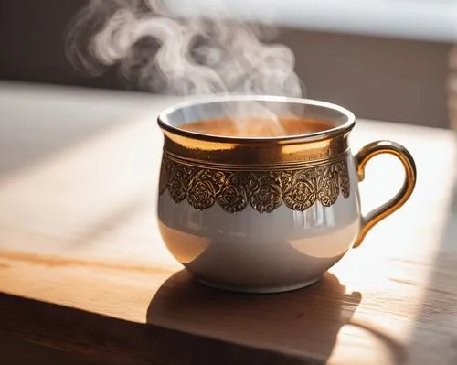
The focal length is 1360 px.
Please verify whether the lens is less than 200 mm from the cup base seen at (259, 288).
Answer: no
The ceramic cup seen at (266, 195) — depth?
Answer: About 556 mm.
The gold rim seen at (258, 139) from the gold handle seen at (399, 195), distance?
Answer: Just about 79 mm.
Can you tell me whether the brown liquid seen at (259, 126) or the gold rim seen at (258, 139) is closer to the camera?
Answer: The nearer one is the gold rim.
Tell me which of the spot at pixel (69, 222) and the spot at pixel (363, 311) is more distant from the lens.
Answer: I'd go with the spot at pixel (69, 222).
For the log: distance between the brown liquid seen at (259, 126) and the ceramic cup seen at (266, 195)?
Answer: Somewhere around 89 mm.
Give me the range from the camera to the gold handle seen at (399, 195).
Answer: About 595 mm from the camera.
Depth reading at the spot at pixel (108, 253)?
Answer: Depth: 637 mm.
